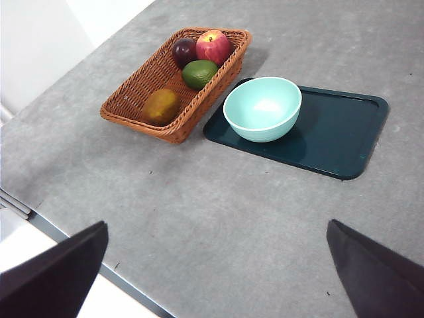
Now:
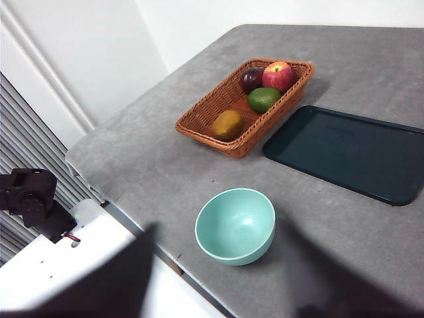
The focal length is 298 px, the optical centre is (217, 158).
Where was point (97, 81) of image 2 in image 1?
[11, 65]
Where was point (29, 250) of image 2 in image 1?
out of view
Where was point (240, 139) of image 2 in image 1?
[176, 122]
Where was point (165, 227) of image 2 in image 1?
hidden
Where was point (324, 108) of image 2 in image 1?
hidden
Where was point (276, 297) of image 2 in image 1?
[230, 298]
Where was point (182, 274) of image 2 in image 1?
[122, 286]
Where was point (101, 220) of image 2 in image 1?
[21, 233]
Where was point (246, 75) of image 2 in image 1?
[178, 48]
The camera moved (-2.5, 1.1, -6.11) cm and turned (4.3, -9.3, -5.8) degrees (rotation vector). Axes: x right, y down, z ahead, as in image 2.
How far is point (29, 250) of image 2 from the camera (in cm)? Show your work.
Same point in image 1: out of view, so can't triangulate
Depth ≈ 60.1 cm
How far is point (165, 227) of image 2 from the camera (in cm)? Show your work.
Same point in image 1: hidden, so can't triangulate
Depth ≈ 53.3 cm
